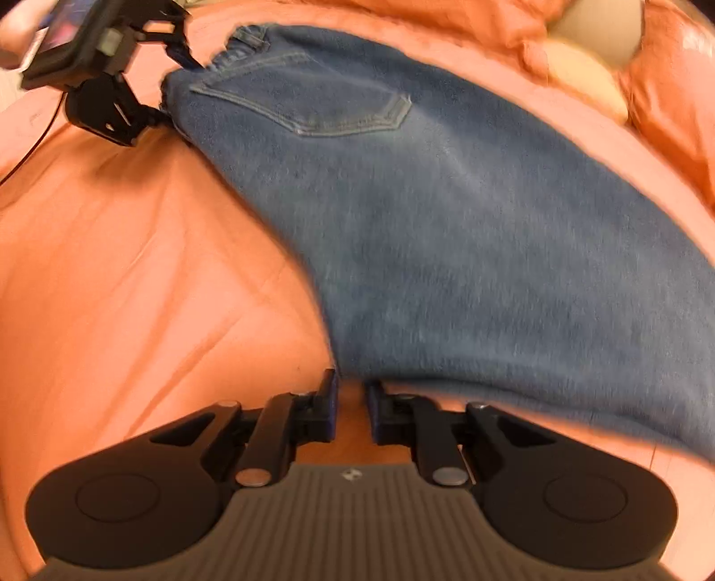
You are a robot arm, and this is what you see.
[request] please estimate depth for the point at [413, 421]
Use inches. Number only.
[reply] 3.3
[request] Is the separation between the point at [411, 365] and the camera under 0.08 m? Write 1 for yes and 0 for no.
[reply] 0
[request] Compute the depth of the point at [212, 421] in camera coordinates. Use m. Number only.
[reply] 0.075
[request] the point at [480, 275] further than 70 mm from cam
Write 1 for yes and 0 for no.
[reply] 1
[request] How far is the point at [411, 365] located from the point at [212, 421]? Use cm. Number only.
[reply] 8.0
